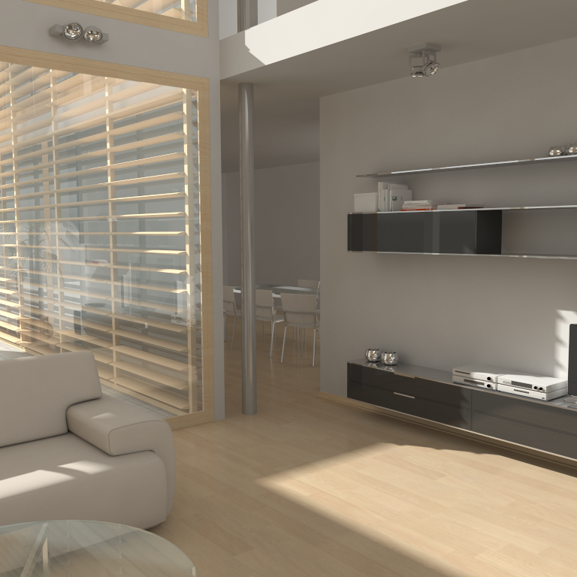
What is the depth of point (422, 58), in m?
4.227
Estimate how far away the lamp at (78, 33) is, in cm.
439.8
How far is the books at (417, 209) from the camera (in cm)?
487.6
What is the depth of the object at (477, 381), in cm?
460.0
